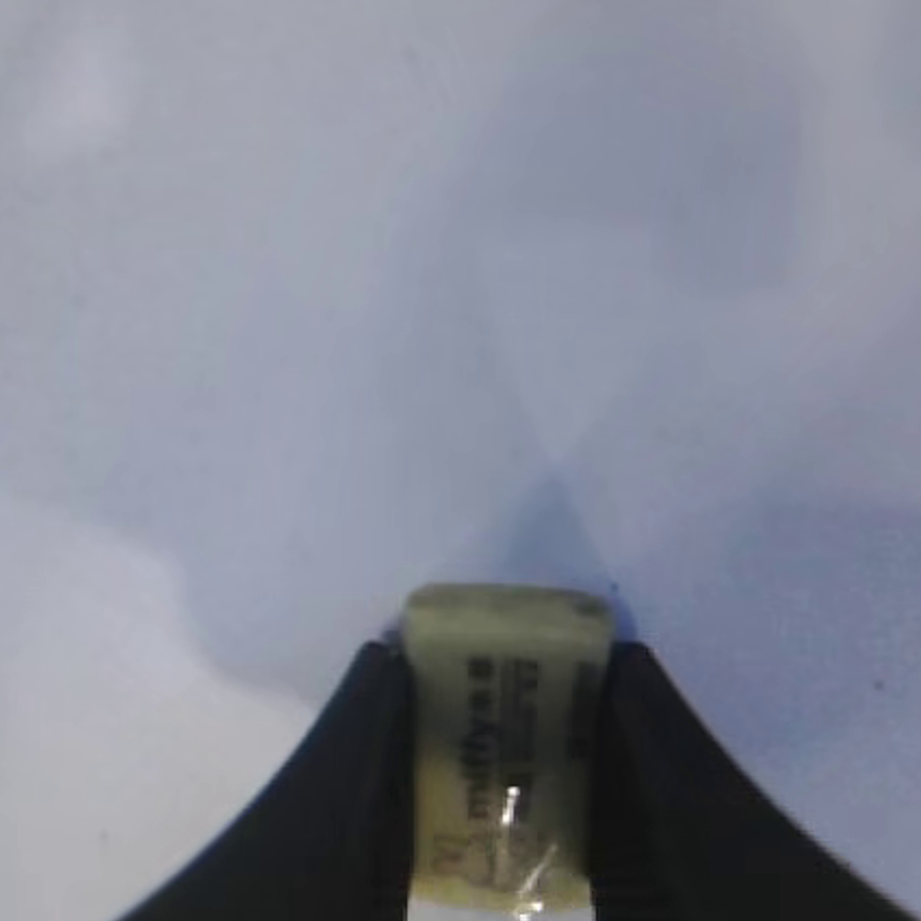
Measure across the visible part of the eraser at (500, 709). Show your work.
Physical size: about 3.4 cm
Endpoints: (481, 909), (512, 585)
Size in pixels = sqrt((512 - 481)^2 + (909 - 585)^2) = 325 px
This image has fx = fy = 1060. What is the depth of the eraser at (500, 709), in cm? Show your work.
Distance = focal length * physical size / size in pixels = 1060 * 3.4 / 325 = 11.1 cm
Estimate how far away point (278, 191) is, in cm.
10.1
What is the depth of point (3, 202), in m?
0.103
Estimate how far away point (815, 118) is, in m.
0.095
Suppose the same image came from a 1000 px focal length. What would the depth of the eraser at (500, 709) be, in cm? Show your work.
Distance = focal length * physical size / size in pixels = 1000 * 3.4 / 325 = 10.5 cm
